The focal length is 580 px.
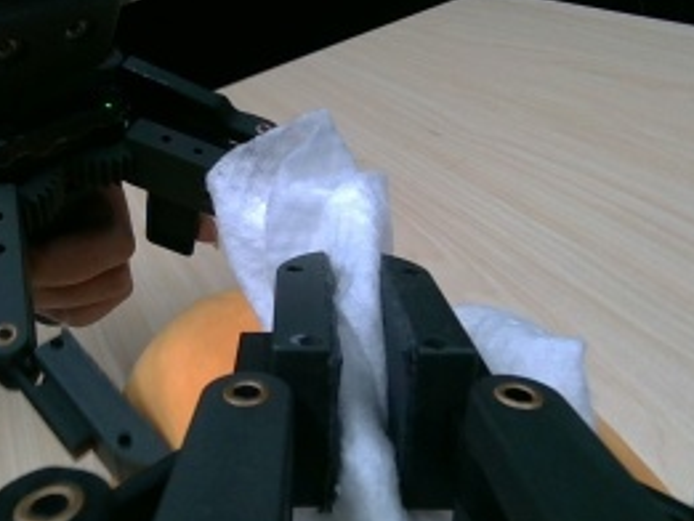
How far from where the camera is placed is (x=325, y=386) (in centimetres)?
7.2

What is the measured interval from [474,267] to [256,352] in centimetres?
23.6

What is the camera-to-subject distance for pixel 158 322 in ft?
1.00

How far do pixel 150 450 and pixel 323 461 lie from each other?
5.5cm

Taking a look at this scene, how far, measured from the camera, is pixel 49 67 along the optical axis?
14.6cm

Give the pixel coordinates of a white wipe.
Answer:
(312, 206)

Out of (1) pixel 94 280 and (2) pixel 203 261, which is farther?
(2) pixel 203 261

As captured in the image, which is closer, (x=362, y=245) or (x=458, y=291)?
(x=362, y=245)

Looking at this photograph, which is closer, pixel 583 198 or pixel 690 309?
pixel 690 309

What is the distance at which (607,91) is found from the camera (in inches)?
17.31

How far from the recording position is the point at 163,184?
0.17 meters

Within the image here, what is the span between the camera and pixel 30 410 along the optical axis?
26.8 centimetres

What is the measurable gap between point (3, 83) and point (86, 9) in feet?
0.10

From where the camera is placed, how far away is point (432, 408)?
0.244ft

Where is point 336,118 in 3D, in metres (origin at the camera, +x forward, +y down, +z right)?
(0.471, -0.116, -0.009)

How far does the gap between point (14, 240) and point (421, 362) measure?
0.357 ft

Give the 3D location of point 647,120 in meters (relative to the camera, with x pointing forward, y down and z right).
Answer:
(0.399, -0.092, 0.196)

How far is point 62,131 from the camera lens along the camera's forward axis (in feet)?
0.50
